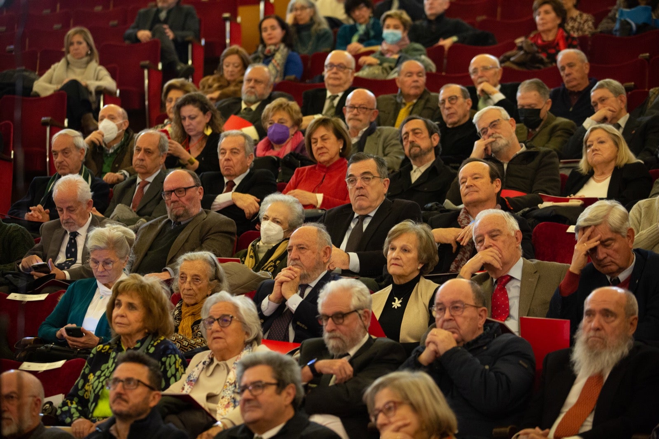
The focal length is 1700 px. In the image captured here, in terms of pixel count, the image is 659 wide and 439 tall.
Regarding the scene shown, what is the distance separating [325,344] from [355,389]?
1.28 feet

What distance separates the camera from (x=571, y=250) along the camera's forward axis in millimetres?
7085

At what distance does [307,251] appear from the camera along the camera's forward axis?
6.59 meters

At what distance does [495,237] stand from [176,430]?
184 cm

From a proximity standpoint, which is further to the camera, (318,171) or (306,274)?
(318,171)

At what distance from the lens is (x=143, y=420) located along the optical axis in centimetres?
497

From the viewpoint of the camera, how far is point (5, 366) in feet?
21.1

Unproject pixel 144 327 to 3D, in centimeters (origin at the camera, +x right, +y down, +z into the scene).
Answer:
(-64, 38, 591)

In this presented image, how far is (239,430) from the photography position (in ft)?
15.9

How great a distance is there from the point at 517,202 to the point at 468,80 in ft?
13.4

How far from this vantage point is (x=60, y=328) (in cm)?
696

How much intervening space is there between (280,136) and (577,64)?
196 cm

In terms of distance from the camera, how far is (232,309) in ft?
18.8

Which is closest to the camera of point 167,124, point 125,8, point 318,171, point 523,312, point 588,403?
point 588,403

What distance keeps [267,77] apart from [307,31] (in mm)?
2695

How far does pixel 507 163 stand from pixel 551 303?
284 centimetres

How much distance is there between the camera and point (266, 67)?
1149cm

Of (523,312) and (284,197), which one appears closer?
(523,312)

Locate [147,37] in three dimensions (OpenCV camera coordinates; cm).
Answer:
(-150, -150, 1403)

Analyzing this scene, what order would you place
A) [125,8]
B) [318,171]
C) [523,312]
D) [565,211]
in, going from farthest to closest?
[125,8]
[318,171]
[565,211]
[523,312]

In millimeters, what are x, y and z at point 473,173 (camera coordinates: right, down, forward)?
(626, -199, 7391)

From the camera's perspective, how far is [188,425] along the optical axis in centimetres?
525
